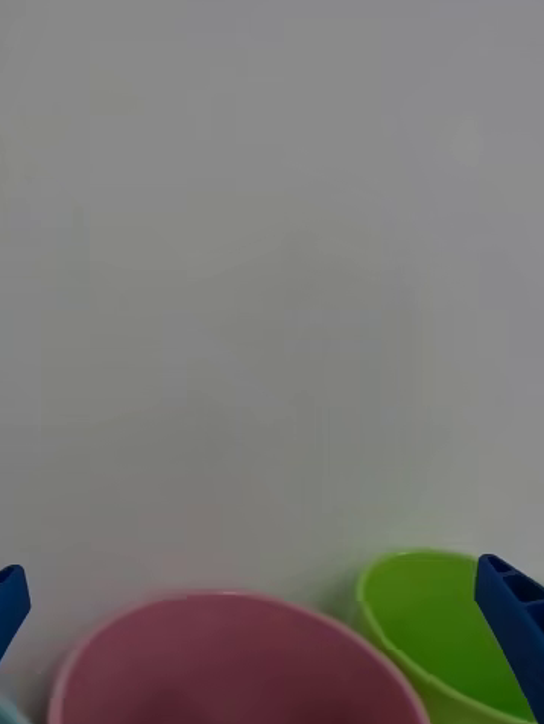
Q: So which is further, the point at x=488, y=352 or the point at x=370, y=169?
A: The point at x=488, y=352.
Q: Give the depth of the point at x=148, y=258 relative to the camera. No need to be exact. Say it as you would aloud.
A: Two hundred seventy-nine millimetres.
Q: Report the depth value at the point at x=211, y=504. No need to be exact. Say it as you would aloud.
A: Three hundred twenty-three millimetres.
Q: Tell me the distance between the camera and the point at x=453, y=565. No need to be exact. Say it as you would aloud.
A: Four hundred twenty-one millimetres.
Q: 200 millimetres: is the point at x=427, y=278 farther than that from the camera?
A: Yep.
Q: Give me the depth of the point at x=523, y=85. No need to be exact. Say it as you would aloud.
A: Three hundred seventy-seven millimetres.
